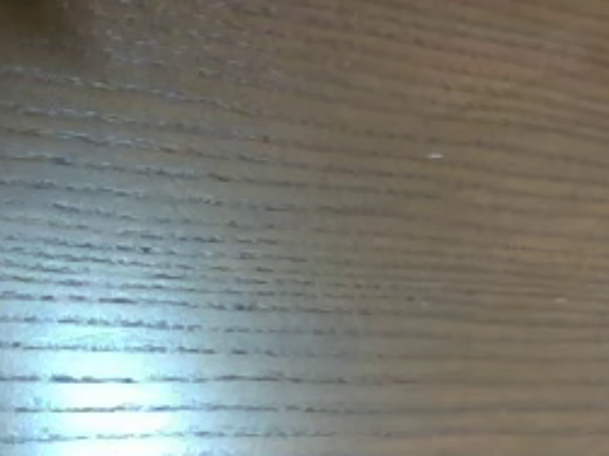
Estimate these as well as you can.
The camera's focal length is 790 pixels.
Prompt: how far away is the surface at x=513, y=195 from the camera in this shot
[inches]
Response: Approximately 7.2 inches.

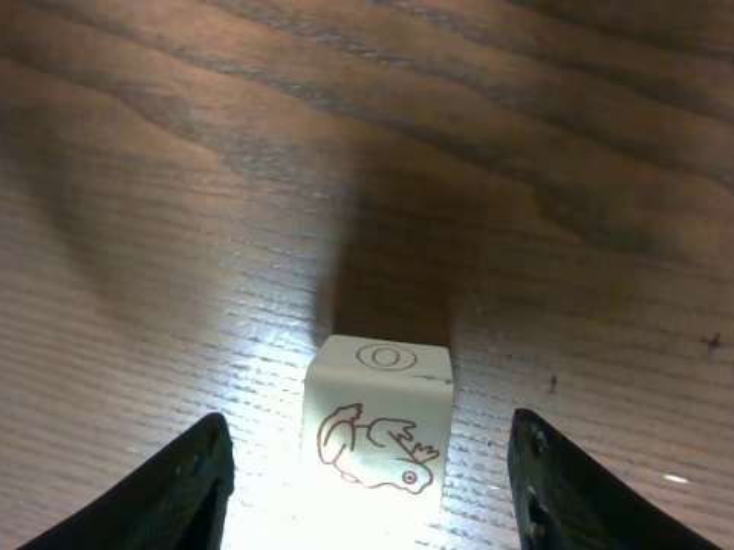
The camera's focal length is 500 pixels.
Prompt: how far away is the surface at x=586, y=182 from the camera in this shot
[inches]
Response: Approximately 4.6 inches.

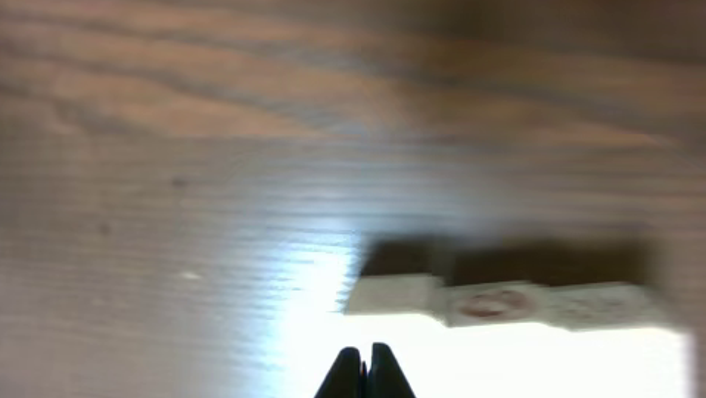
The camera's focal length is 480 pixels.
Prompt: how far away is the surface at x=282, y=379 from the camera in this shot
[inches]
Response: Approximately 7.2 inches.

